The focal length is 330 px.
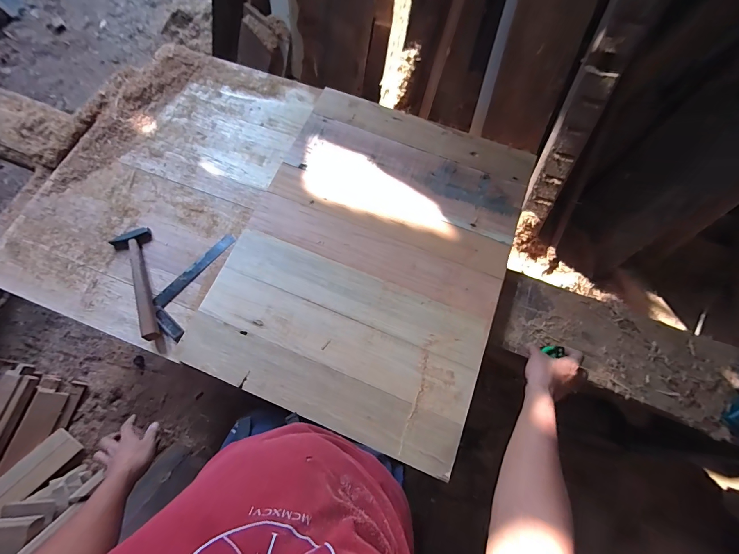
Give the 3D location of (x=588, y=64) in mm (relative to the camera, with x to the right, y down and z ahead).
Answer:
(597, -578, 887)

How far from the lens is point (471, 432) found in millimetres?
1286

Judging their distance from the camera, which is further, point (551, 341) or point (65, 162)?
point (65, 162)

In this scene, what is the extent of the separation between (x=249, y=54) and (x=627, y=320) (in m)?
1.64

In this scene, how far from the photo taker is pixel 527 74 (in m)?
0.96

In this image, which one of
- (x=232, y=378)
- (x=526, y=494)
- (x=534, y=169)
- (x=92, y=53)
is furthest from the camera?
(x=92, y=53)

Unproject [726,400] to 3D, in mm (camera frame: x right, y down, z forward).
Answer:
(748, 259, 684)

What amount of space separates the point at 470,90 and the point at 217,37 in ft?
3.91

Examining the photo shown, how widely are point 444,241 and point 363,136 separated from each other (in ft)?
1.20

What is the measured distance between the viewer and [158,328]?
28.55 inches

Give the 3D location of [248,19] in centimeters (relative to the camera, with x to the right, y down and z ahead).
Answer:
(-47.8, -102.1, 129.4)

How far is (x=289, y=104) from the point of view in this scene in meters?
0.94

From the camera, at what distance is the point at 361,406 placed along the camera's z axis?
65.8 cm

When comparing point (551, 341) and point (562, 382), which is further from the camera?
point (551, 341)

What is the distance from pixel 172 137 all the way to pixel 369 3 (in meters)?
0.77

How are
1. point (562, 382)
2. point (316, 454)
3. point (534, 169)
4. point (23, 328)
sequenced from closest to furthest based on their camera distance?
point (316, 454) → point (562, 382) → point (534, 169) → point (23, 328)

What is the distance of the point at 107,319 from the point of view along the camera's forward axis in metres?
0.75

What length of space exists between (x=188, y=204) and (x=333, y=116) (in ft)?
1.47

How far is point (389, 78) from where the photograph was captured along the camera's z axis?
1.11m

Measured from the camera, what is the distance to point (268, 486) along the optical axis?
308 mm

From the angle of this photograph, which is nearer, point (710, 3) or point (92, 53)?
point (710, 3)

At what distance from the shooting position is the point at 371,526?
323 millimetres

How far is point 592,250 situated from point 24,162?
1.93 m
